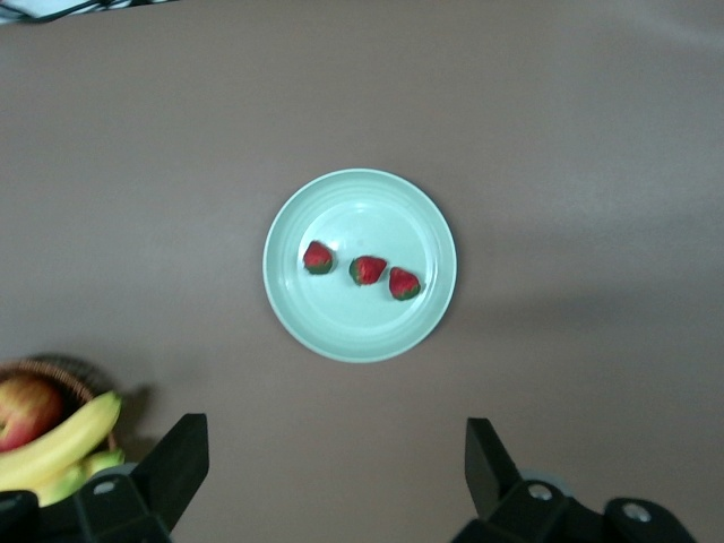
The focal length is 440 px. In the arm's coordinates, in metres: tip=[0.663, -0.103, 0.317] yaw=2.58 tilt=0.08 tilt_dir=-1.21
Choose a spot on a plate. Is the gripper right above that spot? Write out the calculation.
Plate: at (360, 328)
Spot straight below the gripper: (375, 322)
Gap right in the image ≈ -0.017 m
Gap up in the image ≈ -0.006 m
Image right, in the arm's axes = (cos(yaw), sin(yaw)) = (cos(2.58), sin(2.58)) = (-0.846, 0.533)
Image up, in the arm's axes = (-sin(yaw), cos(yaw)) = (-0.533, -0.846)
Move = gap right * image right + gap up * image up = -0.017 * (-0.846, 0.533) + (-0.006) * (-0.533, -0.846) = (0.018, -0.004) m
New position = tip + move = (0.663, -0.103) + (0.018, -0.004) = (0.681, -0.107) m
Length of the move = sqrt(0.018^2 + (-0.004)^2) = 0.018 m
Lined up (within 0.02 m)? 0.018 < 0.02, so yes
